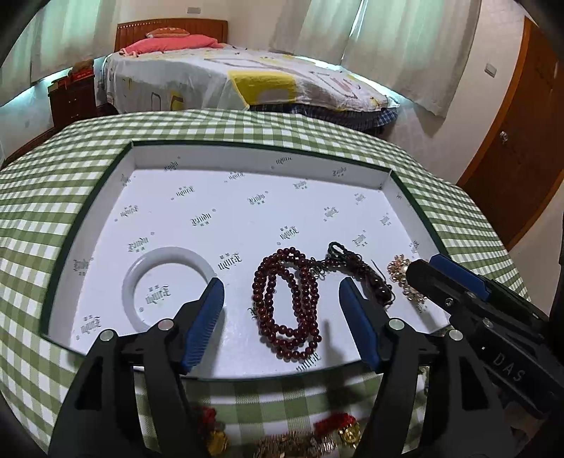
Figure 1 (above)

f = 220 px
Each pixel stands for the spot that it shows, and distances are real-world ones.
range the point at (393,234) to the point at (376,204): 48 mm.
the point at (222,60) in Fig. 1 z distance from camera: 546 mm.
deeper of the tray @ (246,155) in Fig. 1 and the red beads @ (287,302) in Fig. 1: The tray.
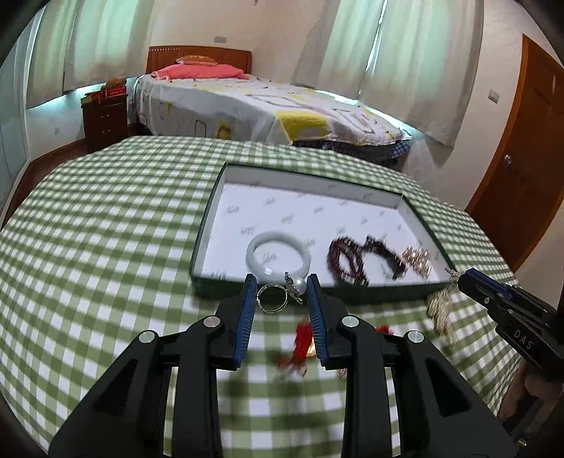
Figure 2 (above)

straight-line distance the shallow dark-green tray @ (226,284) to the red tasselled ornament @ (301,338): 76 mm.
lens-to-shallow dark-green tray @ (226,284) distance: 164 mm.
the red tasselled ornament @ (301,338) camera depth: 162 mm.
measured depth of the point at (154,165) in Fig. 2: 339 mm.
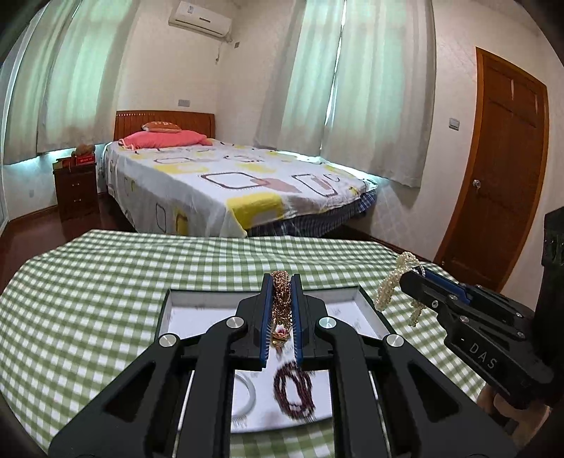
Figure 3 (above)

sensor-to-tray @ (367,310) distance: 339 mm.
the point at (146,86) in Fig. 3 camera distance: 1671 mm.
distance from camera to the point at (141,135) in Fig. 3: 1607 mm.
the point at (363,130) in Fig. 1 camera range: 1125 mm.
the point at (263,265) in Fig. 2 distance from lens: 222 mm.
